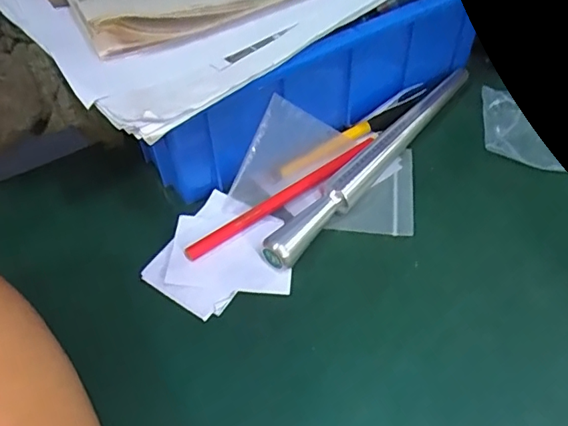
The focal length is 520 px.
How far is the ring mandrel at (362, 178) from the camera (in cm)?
36.4
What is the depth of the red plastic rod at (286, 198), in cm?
34.1
